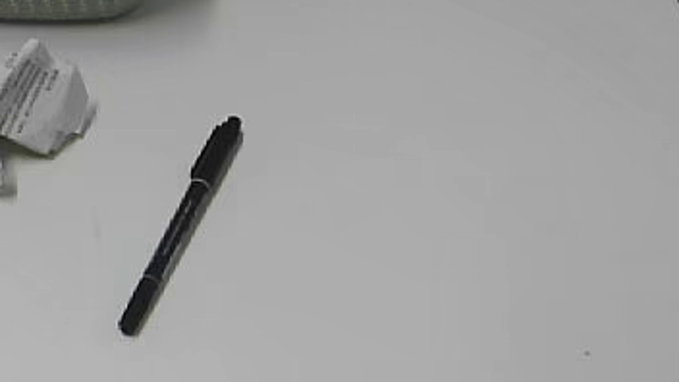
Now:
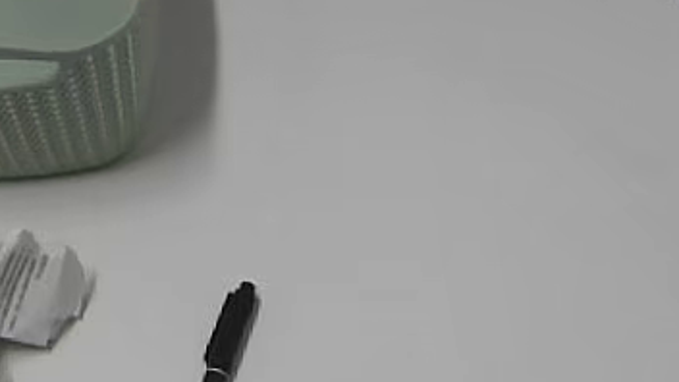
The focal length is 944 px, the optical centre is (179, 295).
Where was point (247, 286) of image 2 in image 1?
[234, 120]
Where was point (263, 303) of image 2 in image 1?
[245, 138]
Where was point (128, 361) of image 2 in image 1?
[121, 173]
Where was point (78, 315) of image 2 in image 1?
[79, 134]
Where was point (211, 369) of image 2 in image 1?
[195, 180]
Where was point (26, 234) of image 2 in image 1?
[40, 46]
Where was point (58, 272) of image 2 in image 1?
[66, 89]
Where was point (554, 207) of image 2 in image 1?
[511, 83]
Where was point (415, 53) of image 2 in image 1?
out of view
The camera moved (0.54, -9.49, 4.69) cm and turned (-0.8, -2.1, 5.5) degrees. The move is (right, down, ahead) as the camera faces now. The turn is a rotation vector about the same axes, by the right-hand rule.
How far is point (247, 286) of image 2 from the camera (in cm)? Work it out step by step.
Same point in image 1: (234, 120)
Lens distortion: small
Corrected for the turn = (234, 120) rotated by (0.8, 2.1, -5.5) degrees = (251, 100)
Shift in y = 100 - 286 = -186 px
Pixels from centre = 100 - 295 = -195 px
Depth = (focal length * move down - pixels from centre * move ahead) / shift = (944 * (-9.49) - (-195) * 4.69) / (-186) = (-8958.56 - (-914.55)) / (-186) = -8044.01 / (-186) = 43.2 cm
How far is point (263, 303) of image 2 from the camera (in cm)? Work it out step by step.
Same point in image 1: (245, 138)
Lens distortion: small
Corrected for the turn = (245, 138) rotated by (0.8, 2.1, -5.5) degrees = (264, 117)
Shift in y = 117 - 303 = -186 px
Pixels from centre = 117 - 295 = -178 px
Depth = (focal length * move down - pixels from centre * move ahead) / shift = (944 * (-9.49) - (-178) * 4.69) / (-186) = (-8958.56 - (-834.82)) / (-186) = -8123.74 / (-186) = 43.7 cm
